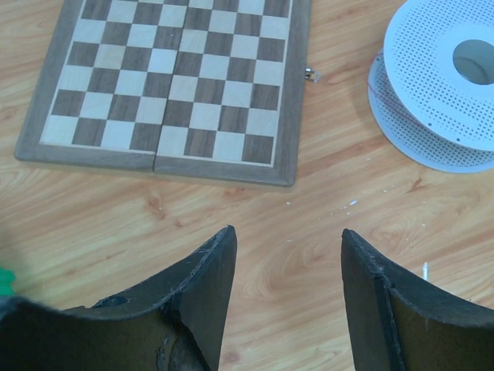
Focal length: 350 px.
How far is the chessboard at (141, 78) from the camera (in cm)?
38.2
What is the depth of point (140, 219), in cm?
36.0
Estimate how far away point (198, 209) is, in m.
0.365
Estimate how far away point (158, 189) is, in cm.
36.9
